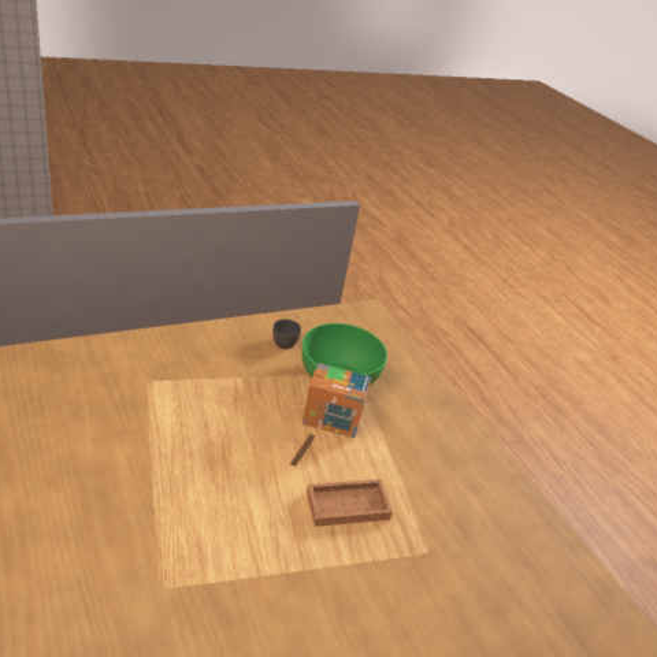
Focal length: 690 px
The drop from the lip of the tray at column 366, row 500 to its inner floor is 0.011 meters.
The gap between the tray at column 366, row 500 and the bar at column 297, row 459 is 0.048 meters.
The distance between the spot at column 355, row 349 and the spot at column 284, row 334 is 0.134 meters.
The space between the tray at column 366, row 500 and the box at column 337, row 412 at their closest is 0.097 meters.
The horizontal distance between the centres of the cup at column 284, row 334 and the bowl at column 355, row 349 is 0.125 meters.
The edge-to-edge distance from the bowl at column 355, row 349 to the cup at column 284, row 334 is 0.032 meters.
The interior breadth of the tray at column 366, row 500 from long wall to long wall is 0.048 meters.
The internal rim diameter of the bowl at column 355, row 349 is 0.137 meters.
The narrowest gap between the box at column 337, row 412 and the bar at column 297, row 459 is 0.018 meters.
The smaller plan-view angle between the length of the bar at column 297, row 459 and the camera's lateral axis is 67 degrees.
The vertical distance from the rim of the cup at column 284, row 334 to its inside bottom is 0.031 meters.
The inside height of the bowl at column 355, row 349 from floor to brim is 0.062 meters.
